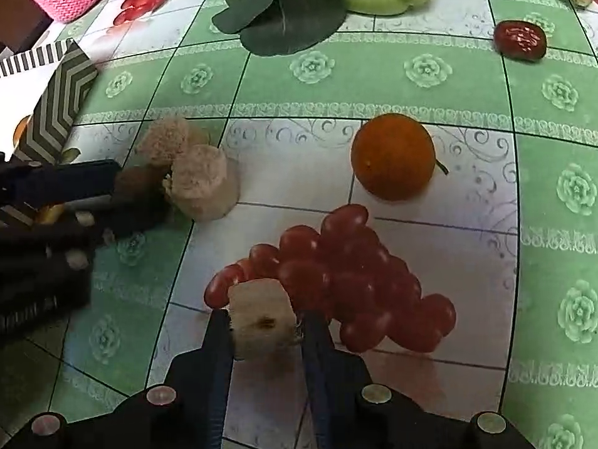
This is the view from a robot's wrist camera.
(1) To centre the orange at (392, 148) by trimming the frame, which side should I trim, right or left?
Solution: Left
(2) If a scanner moves across this frame left to right, which of the beige fruit chunk at (262, 321) or the orange at (392, 148) gets scanned earlier?
Solution: The beige fruit chunk
(3) If detections are sorted by top-left-origin y in descending order, which comes first, the beige fruit chunk at (262, 321) or the orange at (392, 148)?
Solution: The beige fruit chunk
